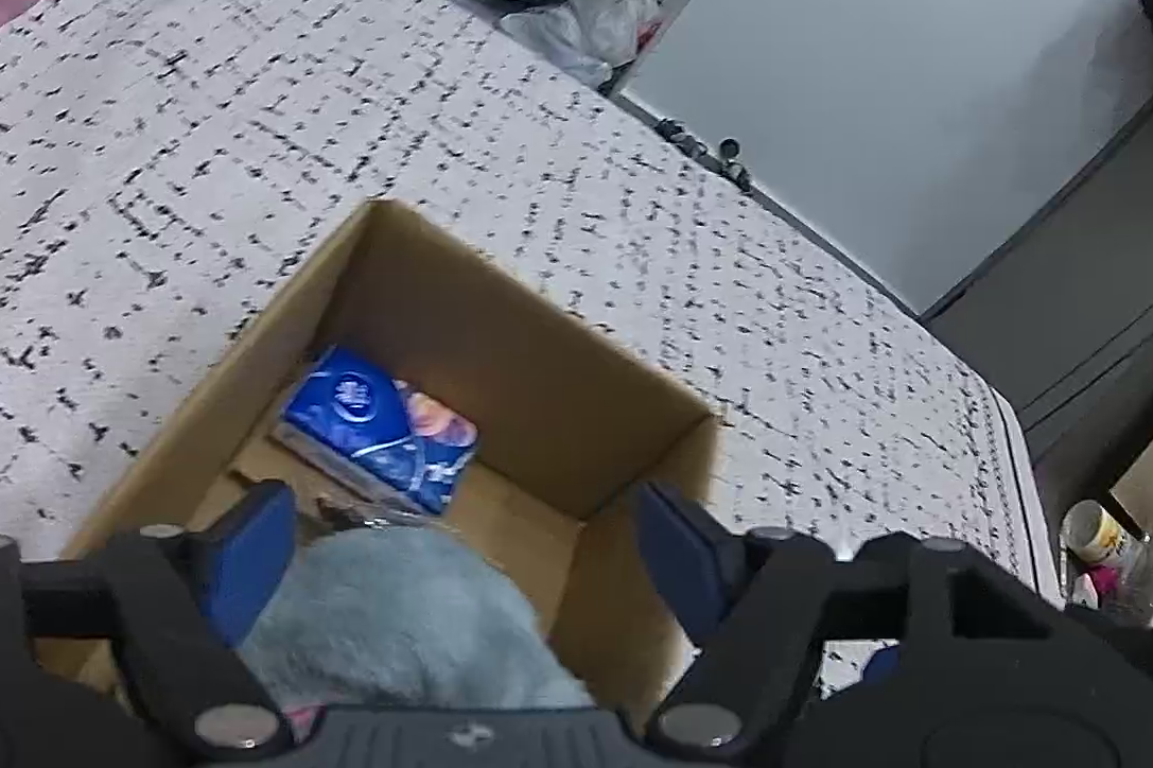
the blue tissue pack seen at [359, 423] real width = 70 mm.
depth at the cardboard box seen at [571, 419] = 308 mm.
